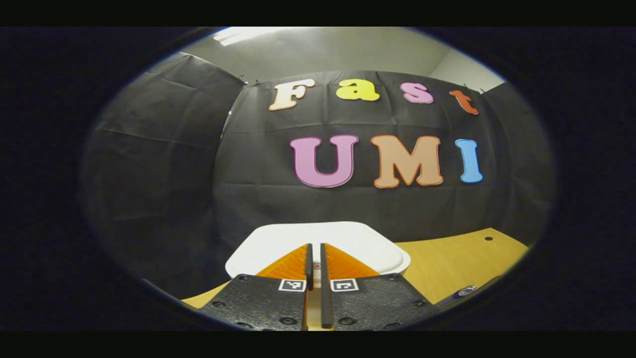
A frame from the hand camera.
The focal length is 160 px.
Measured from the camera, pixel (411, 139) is 60.3cm away.
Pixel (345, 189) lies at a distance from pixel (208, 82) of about 104.3cm.
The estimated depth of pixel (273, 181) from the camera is 74.5cm.
